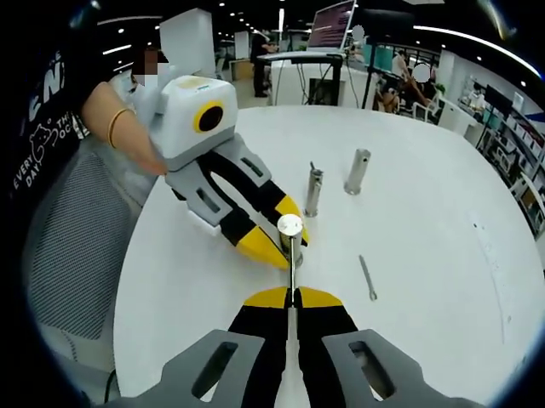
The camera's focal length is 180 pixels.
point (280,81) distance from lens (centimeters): 157
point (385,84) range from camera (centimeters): 162
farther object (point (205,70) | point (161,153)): point (205,70)
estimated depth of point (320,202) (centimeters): 23
